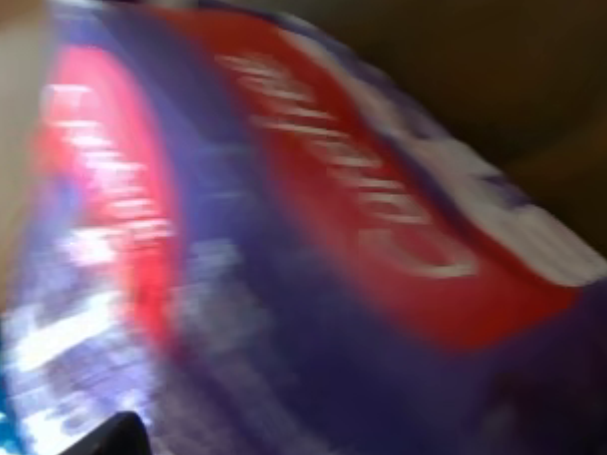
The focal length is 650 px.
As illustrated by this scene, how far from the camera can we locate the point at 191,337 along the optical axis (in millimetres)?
98

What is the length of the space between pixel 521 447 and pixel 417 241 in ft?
0.097

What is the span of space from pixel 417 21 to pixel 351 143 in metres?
0.046

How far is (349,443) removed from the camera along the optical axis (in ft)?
0.276

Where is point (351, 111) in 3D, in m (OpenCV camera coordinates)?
(0.008, -0.019, 0.104)

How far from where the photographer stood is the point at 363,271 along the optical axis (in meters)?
0.087

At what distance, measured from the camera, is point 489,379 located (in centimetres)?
7.9

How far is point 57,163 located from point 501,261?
0.082m

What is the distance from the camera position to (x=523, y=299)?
0.084 metres

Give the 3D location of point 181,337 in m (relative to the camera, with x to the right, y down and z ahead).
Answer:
(-0.017, 0.016, 0.099)

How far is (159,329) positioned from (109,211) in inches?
0.88

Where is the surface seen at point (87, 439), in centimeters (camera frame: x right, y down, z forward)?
(-2.7, 2.7, 8.7)

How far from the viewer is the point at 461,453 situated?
3.07 inches

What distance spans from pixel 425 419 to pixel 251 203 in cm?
3.8

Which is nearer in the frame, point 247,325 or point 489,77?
point 247,325

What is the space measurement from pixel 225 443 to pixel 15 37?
234 millimetres

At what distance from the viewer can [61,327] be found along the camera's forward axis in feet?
0.389

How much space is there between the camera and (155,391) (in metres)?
0.103

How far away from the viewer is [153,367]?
0.337 feet

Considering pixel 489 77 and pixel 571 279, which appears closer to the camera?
pixel 571 279
